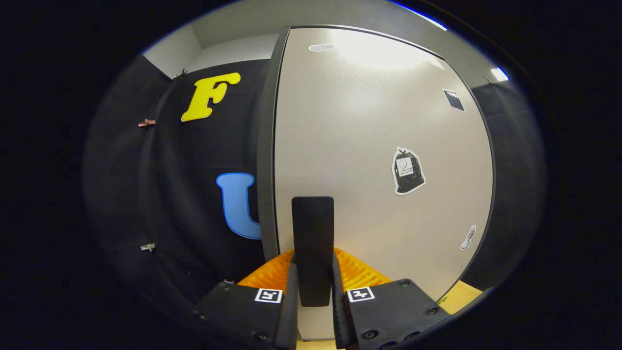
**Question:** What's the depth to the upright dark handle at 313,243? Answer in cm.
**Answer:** 11.1

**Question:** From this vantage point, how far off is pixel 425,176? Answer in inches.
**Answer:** 6.2

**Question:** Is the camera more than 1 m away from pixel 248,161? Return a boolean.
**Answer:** False

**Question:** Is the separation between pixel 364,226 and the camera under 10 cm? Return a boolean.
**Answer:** False

